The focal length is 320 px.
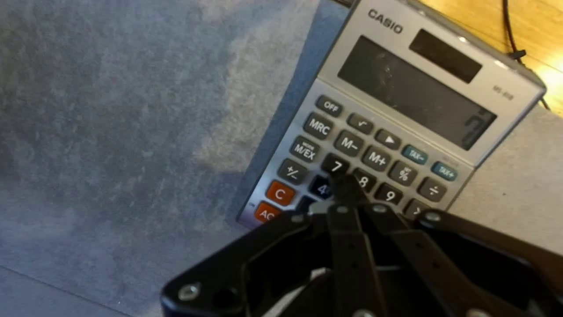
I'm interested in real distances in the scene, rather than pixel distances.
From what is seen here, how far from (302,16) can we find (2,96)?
6.84 inches

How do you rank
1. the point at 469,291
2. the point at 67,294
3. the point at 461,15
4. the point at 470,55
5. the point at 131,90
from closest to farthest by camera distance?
the point at 469,291 → the point at 470,55 → the point at 131,90 → the point at 67,294 → the point at 461,15

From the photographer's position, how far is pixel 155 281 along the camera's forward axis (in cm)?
20.4

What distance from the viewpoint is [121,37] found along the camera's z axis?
6.97 inches

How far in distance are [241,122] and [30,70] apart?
12.0cm

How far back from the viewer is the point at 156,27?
176mm

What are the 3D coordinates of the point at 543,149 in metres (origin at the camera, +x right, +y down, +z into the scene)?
(0.154, -0.007, 0.192)

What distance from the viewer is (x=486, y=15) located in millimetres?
957

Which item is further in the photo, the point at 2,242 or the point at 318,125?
the point at 2,242

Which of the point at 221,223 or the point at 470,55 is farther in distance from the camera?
the point at 221,223

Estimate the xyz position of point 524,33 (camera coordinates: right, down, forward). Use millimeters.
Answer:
(720, -380, 967)

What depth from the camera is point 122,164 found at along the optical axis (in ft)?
0.62

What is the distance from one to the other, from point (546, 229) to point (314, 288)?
0.19 meters

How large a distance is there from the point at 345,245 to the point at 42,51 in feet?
0.63

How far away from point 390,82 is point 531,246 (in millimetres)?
96

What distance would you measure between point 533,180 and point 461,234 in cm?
12.6

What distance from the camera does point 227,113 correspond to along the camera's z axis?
0.607 ft

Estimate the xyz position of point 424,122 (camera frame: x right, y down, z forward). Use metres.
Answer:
(0.075, -0.020, 0.173)

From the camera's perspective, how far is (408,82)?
0.17 metres

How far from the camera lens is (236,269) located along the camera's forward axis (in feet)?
0.30

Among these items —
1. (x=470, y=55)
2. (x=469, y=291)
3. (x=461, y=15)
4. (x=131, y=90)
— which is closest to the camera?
(x=469, y=291)

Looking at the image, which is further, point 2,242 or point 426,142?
point 2,242

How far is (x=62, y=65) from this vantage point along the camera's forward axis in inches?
7.05
